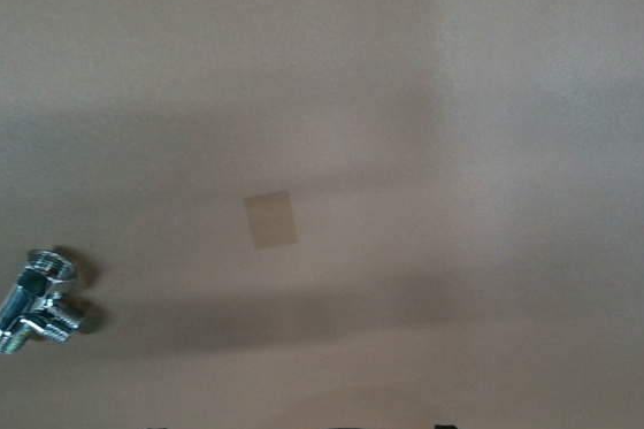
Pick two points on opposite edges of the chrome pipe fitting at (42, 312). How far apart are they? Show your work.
Real size ≈ 5.2 cm
Endpoints: (24, 344), (71, 261)
Apparent size = √((71 - 24)² + (344 - 261)²) = 95 px
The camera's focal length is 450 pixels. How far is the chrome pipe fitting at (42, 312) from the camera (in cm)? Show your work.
Depth = focal length · real size / apparent size = 450 · 5.2 / 95 = 24.6 cm
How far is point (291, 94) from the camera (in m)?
0.226
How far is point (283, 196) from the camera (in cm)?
24.2
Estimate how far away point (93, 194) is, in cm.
23.3
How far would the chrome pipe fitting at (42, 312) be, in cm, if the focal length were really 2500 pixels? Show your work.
Depth = focal length · real size / apparent size = 2500 · 5.2 / 95 = 136.8 cm
